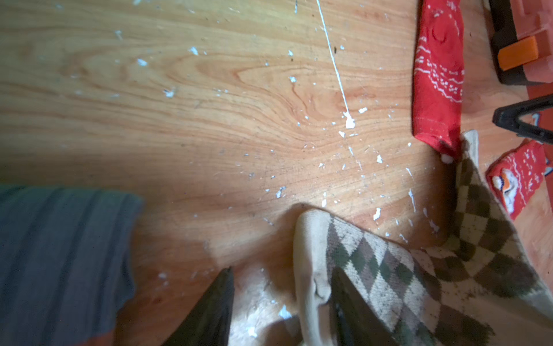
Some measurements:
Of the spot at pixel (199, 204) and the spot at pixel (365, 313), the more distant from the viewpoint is the spot at pixel (199, 204).
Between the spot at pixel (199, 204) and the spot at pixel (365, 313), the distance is 85mm.
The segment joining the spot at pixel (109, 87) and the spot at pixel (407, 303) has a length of 211mm.
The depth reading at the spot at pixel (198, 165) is 103mm.
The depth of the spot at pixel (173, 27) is 105mm.
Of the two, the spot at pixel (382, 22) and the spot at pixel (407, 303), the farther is the spot at pixel (382, 22).
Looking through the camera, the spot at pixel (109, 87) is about 89mm away.
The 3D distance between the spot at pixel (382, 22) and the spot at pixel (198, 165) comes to 218mm.
